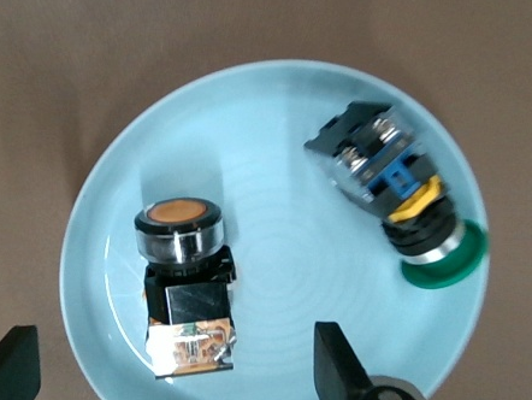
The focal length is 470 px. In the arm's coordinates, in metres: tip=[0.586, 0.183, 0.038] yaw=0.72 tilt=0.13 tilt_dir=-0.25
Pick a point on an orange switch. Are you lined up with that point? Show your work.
Orange switch: at (179, 260)
Where the gripper would land: (178, 305)
Offset right in the image ≈ 0.001 m
Offset up in the image ≈ 0.019 m
Image right, in the arm's axes = (cos(yaw), sin(yaw)) = (cos(0.72), sin(0.72)) = (0.752, 0.659)
Image up, in the arm's axes = (-sin(yaw), cos(yaw)) = (-0.659, 0.752)
Move = offset right × image right + offset up × image up = 0.001 × (0.752, 0.659) + 0.019 × (-0.659, 0.752) = (-0.012, 0.015) m
New position = tip + move = (0.586, 0.183) + (-0.012, 0.015) = (0.574, 0.198) m
Distance to move = √((-0.012)² + 0.015²) = 0.019 m
Lined up (within 0.02 m)? 0.019 < 0.02, so yes
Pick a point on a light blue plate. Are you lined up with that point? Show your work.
Light blue plate: at (302, 284)
Where the gripper would land: (178, 305)
Offset right in the image ≈ 0.059 m
Offset up in the image ≈ -0.009 m (measured parallel to the ground, though from here the point appears above the landing spot)
Image right, in the arm's axes = (cos(yaw), sin(yaw)) = (cos(0.72), sin(0.72)) = (0.752, 0.659)
Image up, in the arm's axes = (-sin(yaw), cos(yaw)) = (-0.659, 0.752)
Move = offset right × image right + offset up × image up = 0.059 × (0.752, 0.659) + (-0.009) × (-0.659, 0.752) = (0.050, 0.032) m
New position = tip + move = (0.586, 0.183) + (0.050, 0.032) = (0.636, 0.215) m
Distance to move = √(0.050² + 0.032²) = 0.059 m
Lined up (within 0.02 m)? 0.059 ≥ 0.02, so no
